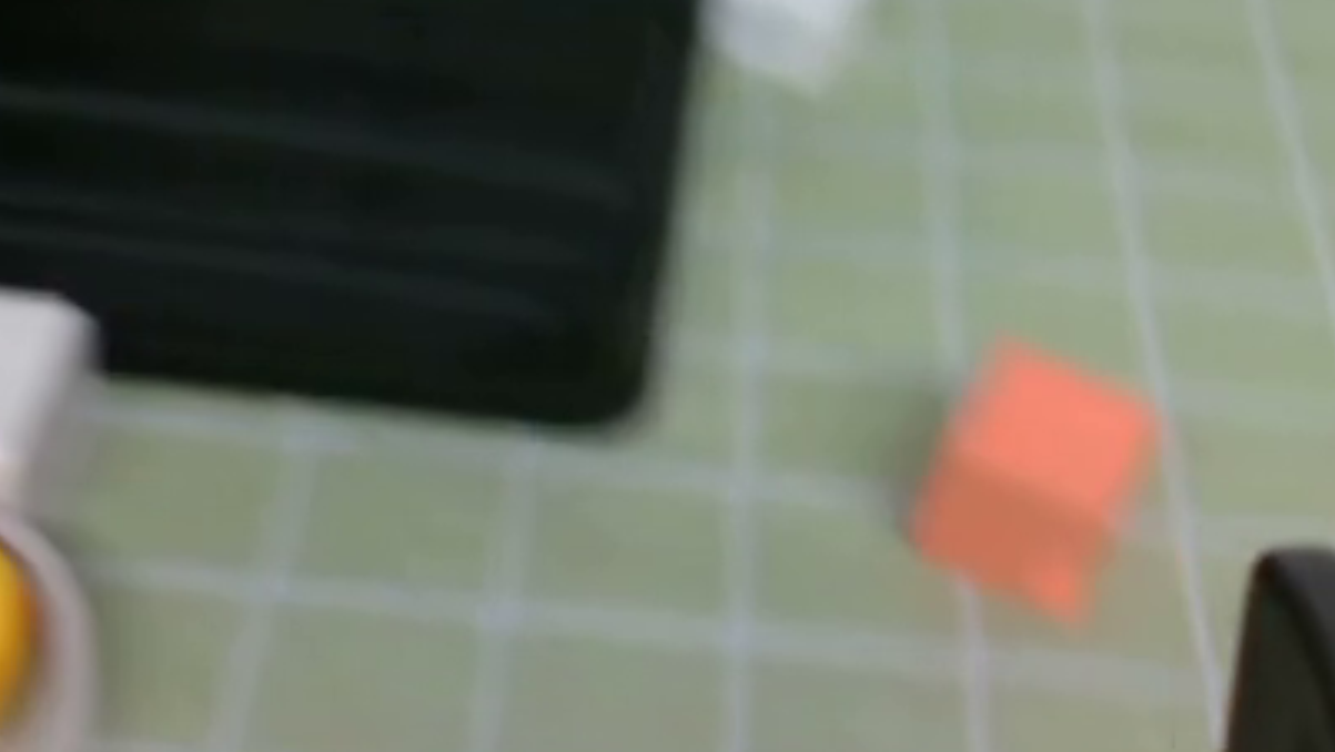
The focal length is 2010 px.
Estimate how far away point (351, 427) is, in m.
0.46
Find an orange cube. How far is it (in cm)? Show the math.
Pixel: (1043, 457)
Endpoints: (986, 588), (1079, 371)
Size in pixels = sqrt((1079 - 986)^2 + (588 - 371)^2) = 236 px
Physical size ≈ 5.2 cm
Distance = focal length * physical size / size in pixels = 2010 * 5.2 / 236 = 44.3 cm
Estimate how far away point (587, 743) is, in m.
0.41
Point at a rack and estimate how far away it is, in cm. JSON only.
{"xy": [291, 61], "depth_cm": 53.8}
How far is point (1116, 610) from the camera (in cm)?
44.9
